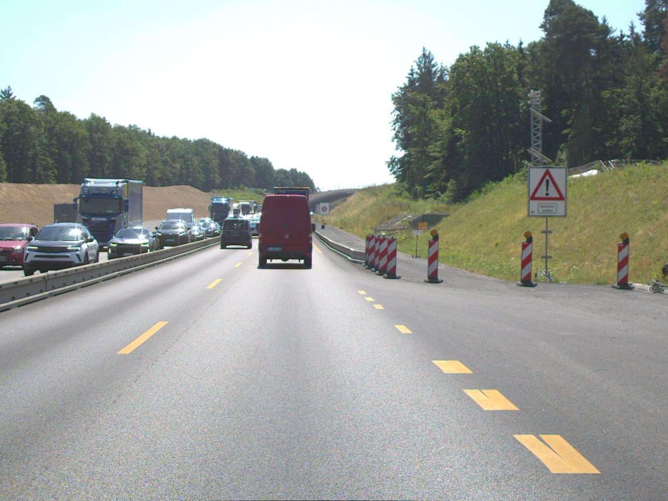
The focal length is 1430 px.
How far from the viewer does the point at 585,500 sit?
26.7 ft

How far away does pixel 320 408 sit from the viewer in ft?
39.1

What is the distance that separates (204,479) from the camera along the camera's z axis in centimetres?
861

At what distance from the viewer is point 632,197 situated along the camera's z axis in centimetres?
5747

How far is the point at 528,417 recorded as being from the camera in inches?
458

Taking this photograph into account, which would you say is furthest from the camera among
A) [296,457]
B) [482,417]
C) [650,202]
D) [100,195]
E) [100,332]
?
[100,195]

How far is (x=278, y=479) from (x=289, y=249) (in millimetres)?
42230

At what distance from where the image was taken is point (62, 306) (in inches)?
1036

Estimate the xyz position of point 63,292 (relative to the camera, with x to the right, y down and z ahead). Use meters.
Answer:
(-5.64, 0.87, 29.68)

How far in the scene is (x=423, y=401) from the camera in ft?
41.9

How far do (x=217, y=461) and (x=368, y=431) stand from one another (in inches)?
68.6

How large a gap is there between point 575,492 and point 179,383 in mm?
6461

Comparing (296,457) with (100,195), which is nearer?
(296,457)

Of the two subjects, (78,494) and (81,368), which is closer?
(78,494)

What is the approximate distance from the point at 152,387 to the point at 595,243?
135 feet

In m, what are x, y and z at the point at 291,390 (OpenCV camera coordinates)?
(-0.40, 1.30, 13.38)

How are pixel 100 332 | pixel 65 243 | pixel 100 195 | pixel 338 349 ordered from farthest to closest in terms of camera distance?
pixel 100 195 → pixel 65 243 → pixel 100 332 → pixel 338 349

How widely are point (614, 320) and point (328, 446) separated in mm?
15155

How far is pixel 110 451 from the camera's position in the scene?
383 inches

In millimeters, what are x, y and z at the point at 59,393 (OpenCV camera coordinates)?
(-2490, 1289, 12925)

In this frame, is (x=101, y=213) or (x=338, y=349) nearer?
(x=338, y=349)

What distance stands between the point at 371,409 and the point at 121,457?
128 inches

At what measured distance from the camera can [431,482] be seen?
8.74m
